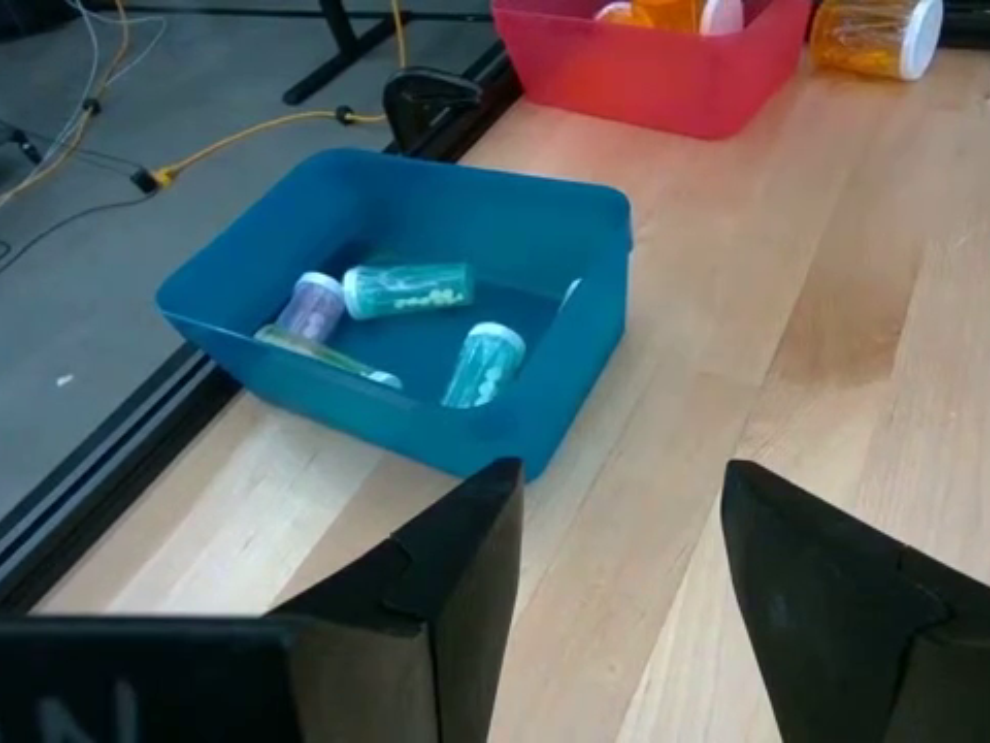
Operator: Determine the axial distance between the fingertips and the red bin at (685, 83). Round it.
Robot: 0.34 metres
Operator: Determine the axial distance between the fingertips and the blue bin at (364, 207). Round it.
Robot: 0.28 metres
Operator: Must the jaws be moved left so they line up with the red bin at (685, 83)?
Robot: No
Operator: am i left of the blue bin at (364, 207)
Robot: No
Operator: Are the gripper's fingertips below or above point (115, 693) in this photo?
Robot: Above
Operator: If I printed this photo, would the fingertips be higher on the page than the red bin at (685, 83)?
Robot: No
